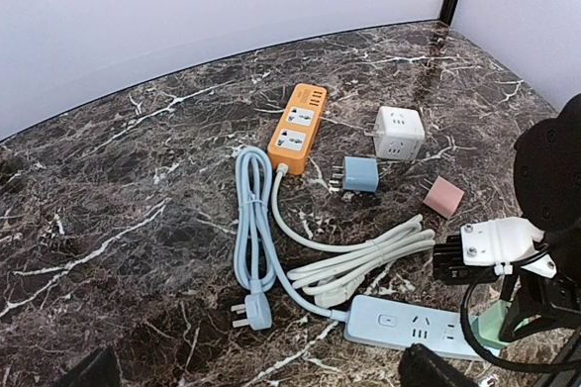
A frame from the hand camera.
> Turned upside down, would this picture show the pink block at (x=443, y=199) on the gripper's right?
No.
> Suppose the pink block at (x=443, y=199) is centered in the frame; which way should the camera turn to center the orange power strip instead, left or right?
Left.
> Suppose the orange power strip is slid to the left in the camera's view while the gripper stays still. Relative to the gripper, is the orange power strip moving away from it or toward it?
Toward it.
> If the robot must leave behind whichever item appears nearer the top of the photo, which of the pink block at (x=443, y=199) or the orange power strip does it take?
The pink block.
